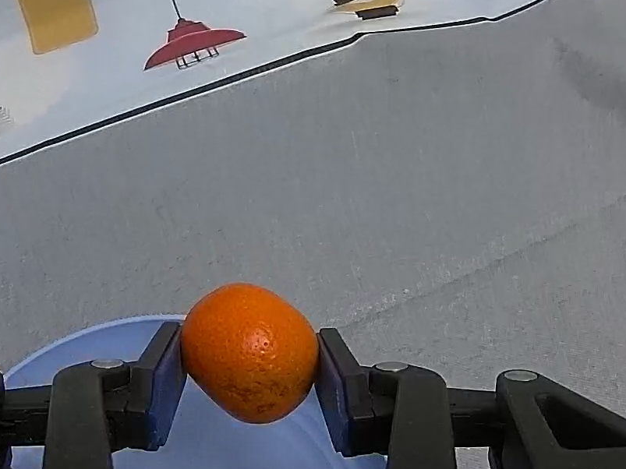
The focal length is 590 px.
From the image, the width of the orange fruit at pixel <249, 350> is estimated at 0.032 m.
